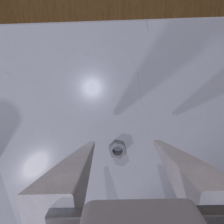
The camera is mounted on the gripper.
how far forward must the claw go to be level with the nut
roughly 2.3 cm
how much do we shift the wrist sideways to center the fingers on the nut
0.8 cm left
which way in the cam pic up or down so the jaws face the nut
down
